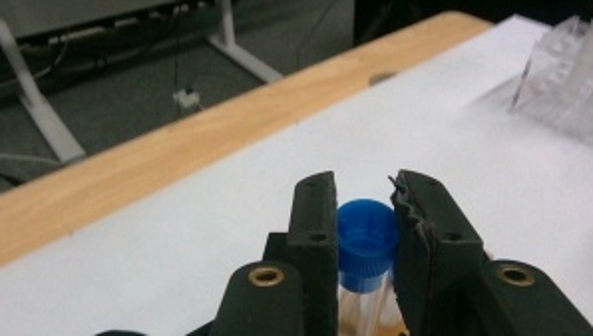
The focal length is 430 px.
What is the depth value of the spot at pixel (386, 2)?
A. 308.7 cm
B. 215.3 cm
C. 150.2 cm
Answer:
C. 150.2 cm
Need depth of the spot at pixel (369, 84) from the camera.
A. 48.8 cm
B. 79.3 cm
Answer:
A. 48.8 cm
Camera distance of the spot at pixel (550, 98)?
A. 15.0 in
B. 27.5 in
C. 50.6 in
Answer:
A. 15.0 in
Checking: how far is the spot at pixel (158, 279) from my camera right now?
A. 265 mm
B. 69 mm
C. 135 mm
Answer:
A. 265 mm
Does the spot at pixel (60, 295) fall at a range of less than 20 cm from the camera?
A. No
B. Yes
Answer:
A. No
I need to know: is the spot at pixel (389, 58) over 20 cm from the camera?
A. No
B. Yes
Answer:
B. Yes
